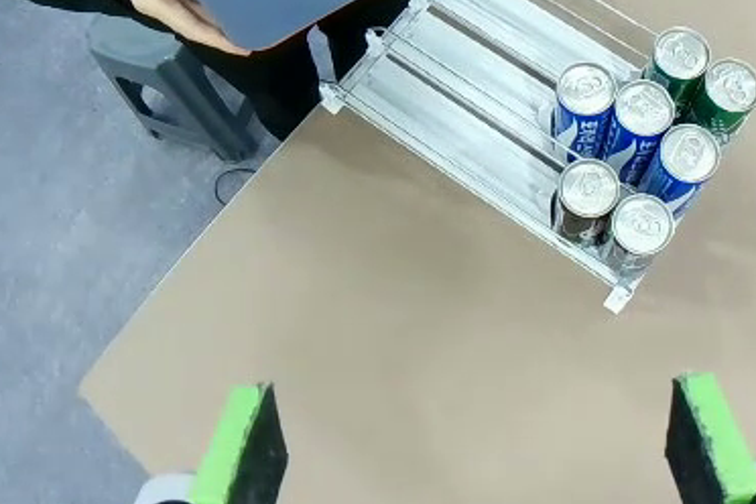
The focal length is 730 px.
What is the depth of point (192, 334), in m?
0.70
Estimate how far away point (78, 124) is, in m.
1.78
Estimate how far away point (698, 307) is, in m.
0.69
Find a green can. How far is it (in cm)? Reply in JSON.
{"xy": [724, 100], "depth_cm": 60.3}
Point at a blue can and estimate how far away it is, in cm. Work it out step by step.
Location: (643, 104)
Opposite edges: (612, 117), (660, 143)
Span in the image = √((660 - 612)² + (143 - 117)²) = 55 px
True span ≈ 4.8 cm
Distance = focal length × true span / span in the image = 730 × 4.8 / 55 = 63.7 cm
